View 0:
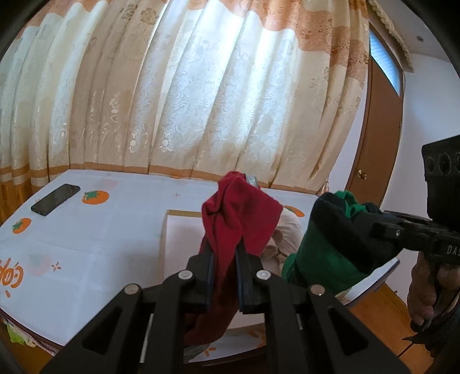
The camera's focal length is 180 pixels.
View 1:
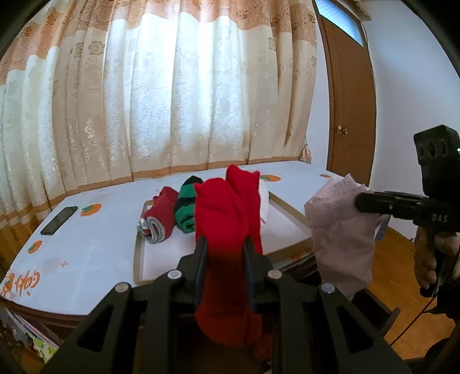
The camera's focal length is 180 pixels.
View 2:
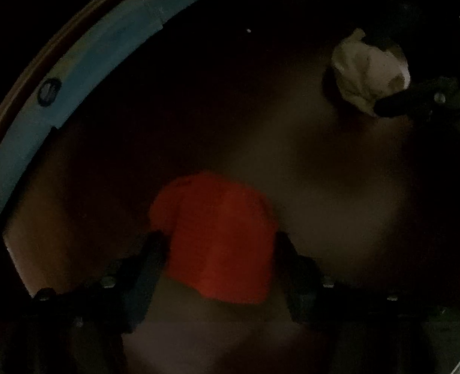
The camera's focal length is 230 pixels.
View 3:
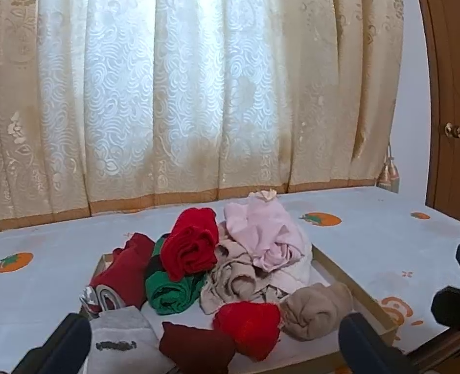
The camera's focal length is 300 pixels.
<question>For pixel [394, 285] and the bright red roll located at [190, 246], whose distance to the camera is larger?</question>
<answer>pixel [394, 285]</answer>
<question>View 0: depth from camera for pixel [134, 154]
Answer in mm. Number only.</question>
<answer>537</answer>
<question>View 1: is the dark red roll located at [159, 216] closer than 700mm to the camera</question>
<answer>Yep</answer>
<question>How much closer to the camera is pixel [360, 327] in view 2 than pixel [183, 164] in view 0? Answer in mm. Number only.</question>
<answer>556</answer>
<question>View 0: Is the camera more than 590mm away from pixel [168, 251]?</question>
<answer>Nope</answer>
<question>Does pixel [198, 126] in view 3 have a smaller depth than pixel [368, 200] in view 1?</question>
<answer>Nope</answer>
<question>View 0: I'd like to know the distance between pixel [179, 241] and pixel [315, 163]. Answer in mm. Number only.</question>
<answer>710</answer>
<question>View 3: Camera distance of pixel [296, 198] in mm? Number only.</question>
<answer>745</answer>
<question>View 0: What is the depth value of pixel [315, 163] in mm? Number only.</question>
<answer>745</answer>
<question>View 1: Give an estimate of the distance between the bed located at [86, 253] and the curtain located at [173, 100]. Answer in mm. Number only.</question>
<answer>557</answer>
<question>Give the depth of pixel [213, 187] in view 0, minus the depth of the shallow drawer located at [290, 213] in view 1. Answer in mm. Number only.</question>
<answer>255</answer>
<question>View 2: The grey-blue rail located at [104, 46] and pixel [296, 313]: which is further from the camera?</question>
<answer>grey-blue rail located at [104, 46]</answer>
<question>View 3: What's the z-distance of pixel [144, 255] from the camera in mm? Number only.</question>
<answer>350</answer>
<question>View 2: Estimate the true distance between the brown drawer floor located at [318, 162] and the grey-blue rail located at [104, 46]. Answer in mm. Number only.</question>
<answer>169</answer>
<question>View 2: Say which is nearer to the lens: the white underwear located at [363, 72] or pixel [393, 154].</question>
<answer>white underwear located at [363, 72]</answer>
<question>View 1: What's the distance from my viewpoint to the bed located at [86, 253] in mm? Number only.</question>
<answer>252</answer>
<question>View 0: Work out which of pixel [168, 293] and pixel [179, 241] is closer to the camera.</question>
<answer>pixel [168, 293]</answer>
